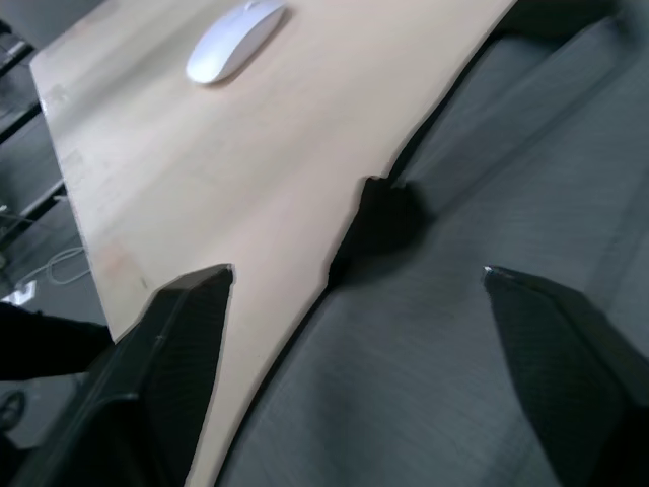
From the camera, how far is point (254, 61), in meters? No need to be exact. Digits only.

0.30

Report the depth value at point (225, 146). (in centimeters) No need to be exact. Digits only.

25

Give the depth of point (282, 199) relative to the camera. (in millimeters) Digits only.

209

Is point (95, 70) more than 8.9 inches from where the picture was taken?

Yep.

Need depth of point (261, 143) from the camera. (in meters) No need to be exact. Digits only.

0.24

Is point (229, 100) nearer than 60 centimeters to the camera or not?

Yep.

